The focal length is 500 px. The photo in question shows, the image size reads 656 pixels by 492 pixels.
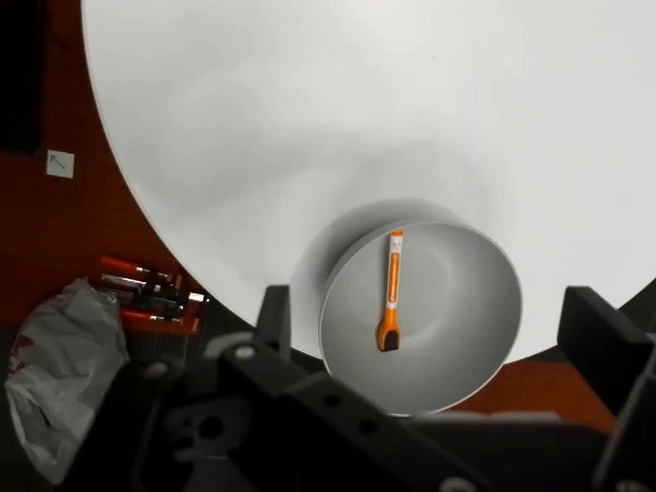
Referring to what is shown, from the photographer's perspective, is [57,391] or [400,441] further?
[57,391]

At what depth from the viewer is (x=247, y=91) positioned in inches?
15.20

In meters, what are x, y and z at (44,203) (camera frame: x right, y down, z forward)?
(-0.622, -0.092, 1.105)

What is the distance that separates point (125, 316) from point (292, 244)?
92.1 centimetres

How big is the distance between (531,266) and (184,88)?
1.164 ft

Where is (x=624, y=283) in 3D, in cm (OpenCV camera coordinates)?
(30.7, 3.9, 51.8)

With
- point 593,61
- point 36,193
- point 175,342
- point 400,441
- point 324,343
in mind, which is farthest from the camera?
point 175,342

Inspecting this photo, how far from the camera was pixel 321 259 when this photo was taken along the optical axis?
43.8 cm

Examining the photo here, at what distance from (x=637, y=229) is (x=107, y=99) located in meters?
0.496

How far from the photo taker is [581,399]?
5.091 ft

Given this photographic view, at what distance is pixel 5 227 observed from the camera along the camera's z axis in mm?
1104

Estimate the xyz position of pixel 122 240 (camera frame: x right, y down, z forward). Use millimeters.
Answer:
(-477, -13, 1167)

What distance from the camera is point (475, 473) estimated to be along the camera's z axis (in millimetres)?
73

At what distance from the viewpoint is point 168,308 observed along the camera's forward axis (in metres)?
1.230

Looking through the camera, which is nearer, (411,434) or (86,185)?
(411,434)

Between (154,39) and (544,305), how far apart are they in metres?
0.426

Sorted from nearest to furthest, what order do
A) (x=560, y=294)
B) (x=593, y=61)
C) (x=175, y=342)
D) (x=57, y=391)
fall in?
(x=593, y=61) < (x=560, y=294) < (x=57, y=391) < (x=175, y=342)

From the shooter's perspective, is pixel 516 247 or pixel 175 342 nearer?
pixel 516 247

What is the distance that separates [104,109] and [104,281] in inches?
35.55

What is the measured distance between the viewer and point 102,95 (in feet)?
1.189

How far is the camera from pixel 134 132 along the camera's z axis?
1.230 ft

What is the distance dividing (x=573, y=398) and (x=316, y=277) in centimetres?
141.8

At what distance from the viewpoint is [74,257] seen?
1.158 m
